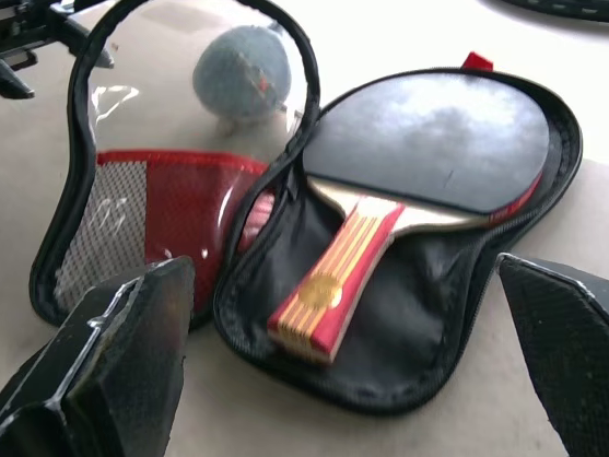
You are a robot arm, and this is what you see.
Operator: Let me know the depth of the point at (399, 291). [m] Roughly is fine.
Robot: 0.16
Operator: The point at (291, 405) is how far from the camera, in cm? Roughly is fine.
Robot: 15
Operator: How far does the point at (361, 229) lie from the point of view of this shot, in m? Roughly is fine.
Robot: 0.18
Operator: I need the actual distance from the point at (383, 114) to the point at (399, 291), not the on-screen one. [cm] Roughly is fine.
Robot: 12
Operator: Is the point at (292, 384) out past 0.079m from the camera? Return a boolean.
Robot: true
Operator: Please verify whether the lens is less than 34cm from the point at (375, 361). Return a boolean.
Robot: true
